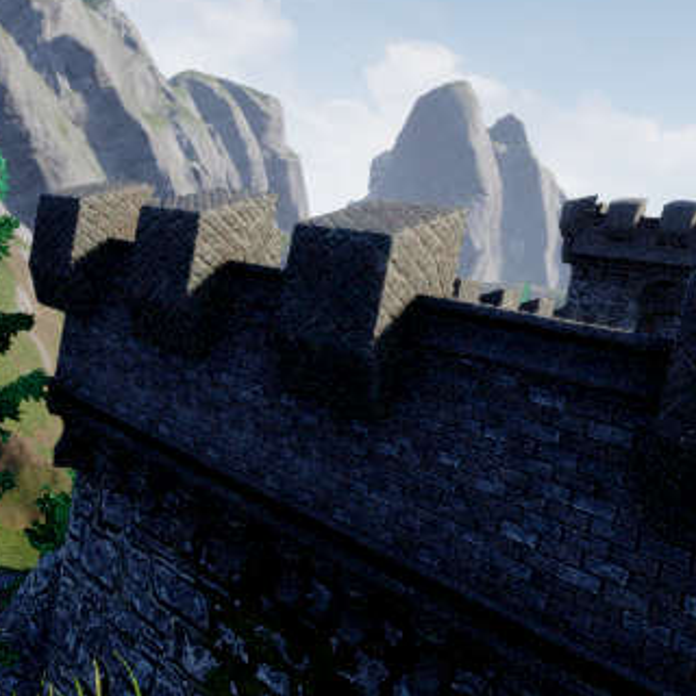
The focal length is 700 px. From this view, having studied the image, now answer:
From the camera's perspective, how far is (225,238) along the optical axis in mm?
8781

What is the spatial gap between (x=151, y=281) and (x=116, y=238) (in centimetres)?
217

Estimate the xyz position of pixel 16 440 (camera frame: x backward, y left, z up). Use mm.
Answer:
(-50034, 24064, -6662)

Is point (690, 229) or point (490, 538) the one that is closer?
point (490, 538)

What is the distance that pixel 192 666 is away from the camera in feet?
31.3

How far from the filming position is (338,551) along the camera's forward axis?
751 centimetres

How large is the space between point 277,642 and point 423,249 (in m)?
5.12

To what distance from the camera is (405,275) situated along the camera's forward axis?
6.77m

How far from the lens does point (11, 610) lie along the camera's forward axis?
13075mm

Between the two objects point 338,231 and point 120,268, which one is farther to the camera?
point 120,268

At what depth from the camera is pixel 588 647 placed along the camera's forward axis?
221 inches

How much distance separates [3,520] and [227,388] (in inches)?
1663

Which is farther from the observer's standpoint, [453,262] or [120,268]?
[120,268]

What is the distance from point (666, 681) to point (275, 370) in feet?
15.9

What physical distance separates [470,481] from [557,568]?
1.03 m

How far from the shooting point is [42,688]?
40.3ft

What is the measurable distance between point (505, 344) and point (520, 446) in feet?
2.97

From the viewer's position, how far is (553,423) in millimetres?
5936

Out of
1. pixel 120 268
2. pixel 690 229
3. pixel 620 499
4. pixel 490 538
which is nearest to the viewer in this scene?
pixel 620 499

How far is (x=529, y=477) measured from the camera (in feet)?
19.8

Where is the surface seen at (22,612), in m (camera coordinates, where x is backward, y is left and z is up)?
(-12.92, 6.06, -4.91)

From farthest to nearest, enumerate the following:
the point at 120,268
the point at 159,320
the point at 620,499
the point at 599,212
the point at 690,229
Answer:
the point at 599,212, the point at 690,229, the point at 120,268, the point at 159,320, the point at 620,499

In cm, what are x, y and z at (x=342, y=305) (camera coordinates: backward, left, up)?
(-684, 6, 42)
